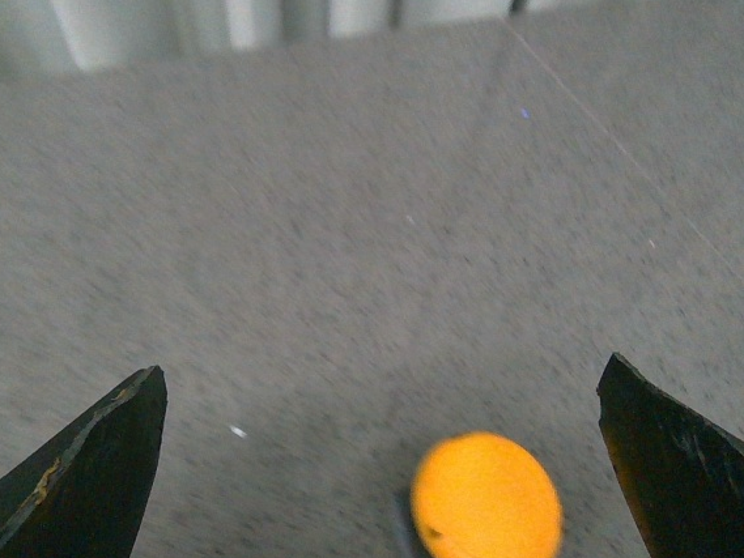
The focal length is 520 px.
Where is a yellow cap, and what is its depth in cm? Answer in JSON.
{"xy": [487, 506], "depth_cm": 13.4}
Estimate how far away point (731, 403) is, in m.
0.23
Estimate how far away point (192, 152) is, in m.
0.34
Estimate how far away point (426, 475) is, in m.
0.14
